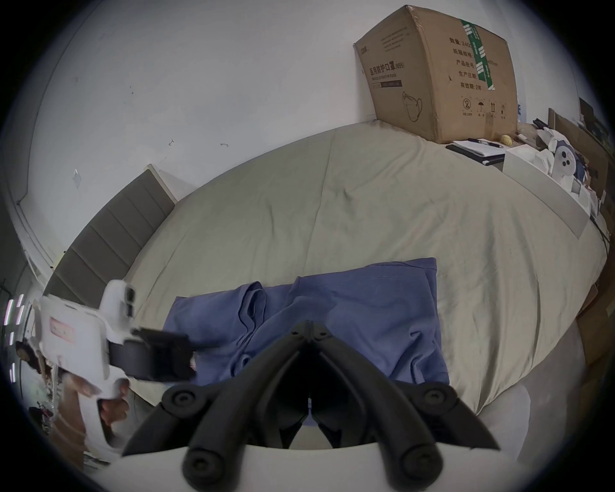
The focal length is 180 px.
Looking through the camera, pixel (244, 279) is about 0.297 m away.
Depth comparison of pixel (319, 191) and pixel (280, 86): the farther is pixel (280, 86).
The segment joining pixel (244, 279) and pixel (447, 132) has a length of 0.727 m.
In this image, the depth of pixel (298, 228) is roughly 0.343 m.
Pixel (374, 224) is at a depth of 0.285 m.
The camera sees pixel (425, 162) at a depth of 0.369 m.
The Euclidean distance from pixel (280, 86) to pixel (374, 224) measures 0.988 m.
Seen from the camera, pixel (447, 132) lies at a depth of 0.408 m.
